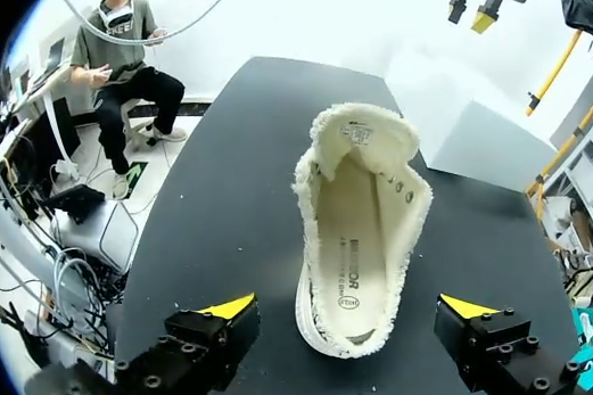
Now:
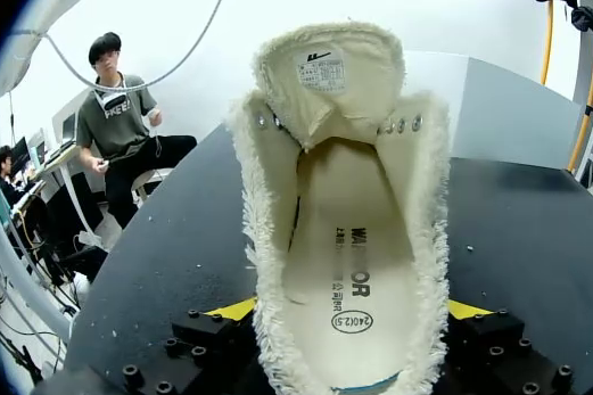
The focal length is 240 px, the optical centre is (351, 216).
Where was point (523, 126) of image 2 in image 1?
[499, 157]
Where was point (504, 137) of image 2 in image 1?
[481, 161]
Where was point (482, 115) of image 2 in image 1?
[467, 143]
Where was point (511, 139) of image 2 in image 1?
[486, 164]
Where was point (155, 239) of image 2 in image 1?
[196, 219]
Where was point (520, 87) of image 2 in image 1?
[509, 129]
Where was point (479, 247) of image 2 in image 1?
[431, 256]
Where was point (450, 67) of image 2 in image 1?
[455, 95]
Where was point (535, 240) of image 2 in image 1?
[473, 257]
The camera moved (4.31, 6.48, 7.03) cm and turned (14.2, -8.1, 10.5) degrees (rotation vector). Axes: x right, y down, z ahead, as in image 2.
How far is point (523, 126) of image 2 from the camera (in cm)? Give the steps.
Same point in image 1: (499, 157)
Lens distortion: too large to triangulate
Estimated depth ≈ 27.5 cm
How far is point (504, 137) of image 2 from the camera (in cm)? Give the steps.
Same point in image 1: (481, 161)
Lens distortion: too large to triangulate
Estimated depth ≈ 28.5 cm
